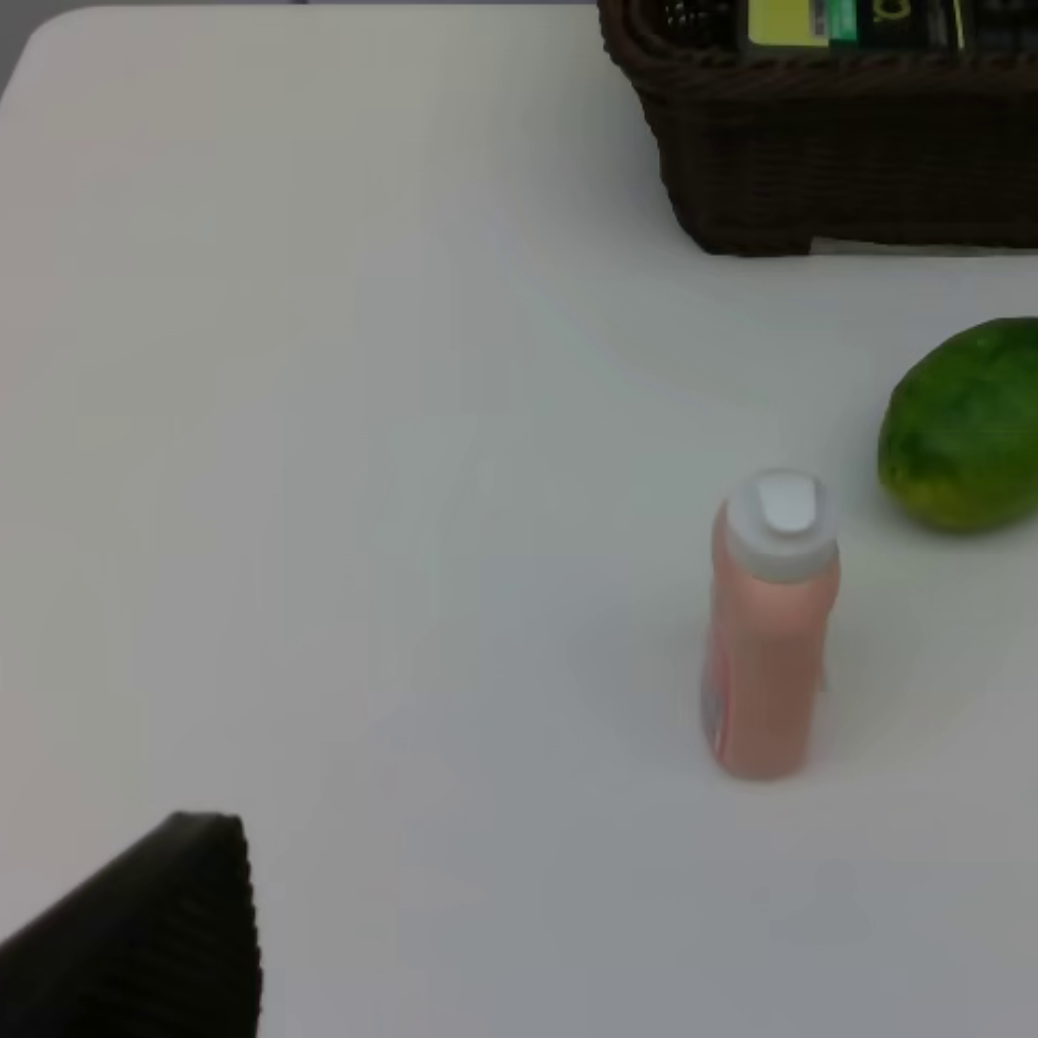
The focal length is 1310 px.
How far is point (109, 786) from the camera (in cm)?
39.7
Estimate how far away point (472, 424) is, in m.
0.488
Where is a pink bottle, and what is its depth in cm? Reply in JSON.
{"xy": [777, 524], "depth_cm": 31.4}
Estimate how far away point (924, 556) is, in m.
0.450
